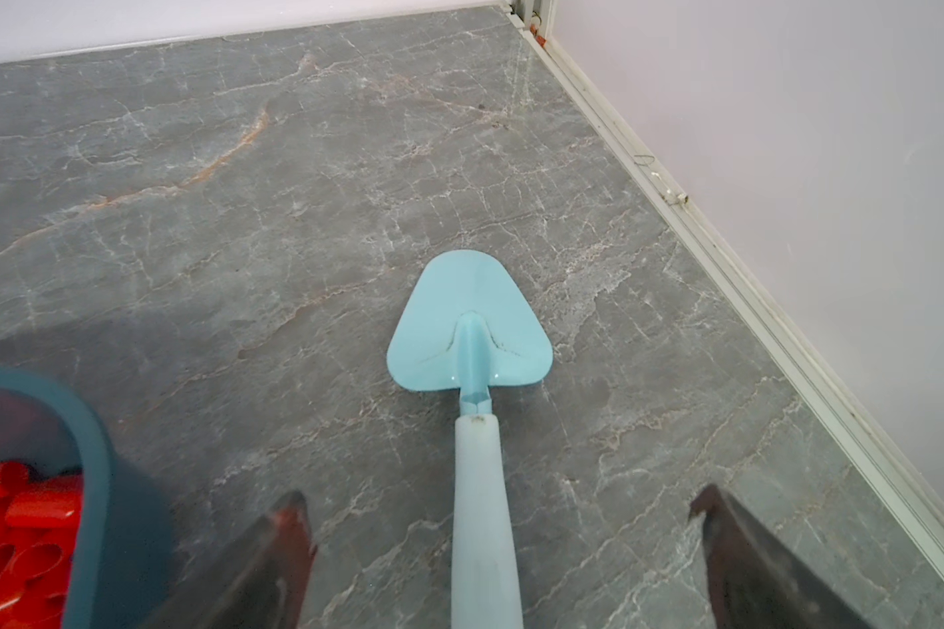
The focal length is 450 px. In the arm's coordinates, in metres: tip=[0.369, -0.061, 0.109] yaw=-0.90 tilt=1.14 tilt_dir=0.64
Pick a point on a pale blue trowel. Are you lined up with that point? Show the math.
Pale blue trowel: pixel (470, 342)
Spot straight below the gripper: (489, 569)
Offset right in the picture ≈ -0.011 m
Offset up in the picture ≈ 0.078 m
Picture right, in the arm's axes = (cos(yaw), sin(yaw)) = (cos(-0.90), sin(-0.90)) = (0.622, -0.783)
Picture up, in the arm's axes = (-sin(yaw), cos(yaw)) = (0.783, 0.622)
Move = offset right × picture right + offset up × picture up = -0.011 × (0.622, -0.783) + 0.078 × (0.783, 0.622) = (0.054, 0.057) m
New position = tip + move = (0.369, -0.061) + (0.054, 0.057) = (0.423, -0.004) m
Distance to move = √(0.054² + 0.057²) = 0.079 m
Lined up (within 0.02 m)? 0.079 ≥ 0.02, so no
